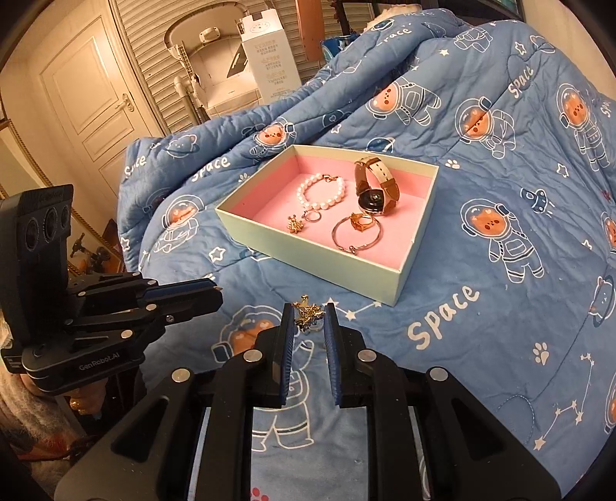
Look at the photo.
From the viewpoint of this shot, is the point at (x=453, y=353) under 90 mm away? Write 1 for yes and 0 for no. 0
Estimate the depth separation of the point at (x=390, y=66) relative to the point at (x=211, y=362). Looks like 115 mm.
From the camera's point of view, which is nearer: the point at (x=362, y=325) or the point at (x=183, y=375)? The point at (x=183, y=375) is nearer.
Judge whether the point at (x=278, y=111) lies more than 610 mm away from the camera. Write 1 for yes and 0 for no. 0
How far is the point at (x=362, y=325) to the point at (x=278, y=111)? It's about 376 mm.
